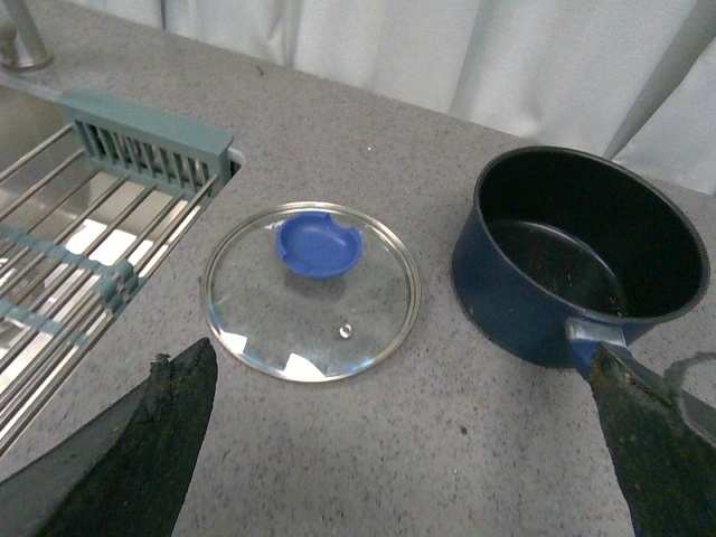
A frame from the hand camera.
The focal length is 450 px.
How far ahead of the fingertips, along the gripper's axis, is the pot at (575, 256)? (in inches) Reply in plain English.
To be level with the pot at (575, 256), the gripper must still advance 11.4 in.
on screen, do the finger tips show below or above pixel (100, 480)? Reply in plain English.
In the image, the finger tips are above pixel (100, 480).
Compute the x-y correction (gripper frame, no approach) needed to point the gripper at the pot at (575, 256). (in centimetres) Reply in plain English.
The in-plane displacement from the gripper axis to the pot at (575, 256) amounts to 19.3 cm to the right and 12.5 cm down.
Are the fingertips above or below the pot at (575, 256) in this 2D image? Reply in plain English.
The fingertips appear below the pot at (575, 256) in the 2D image.
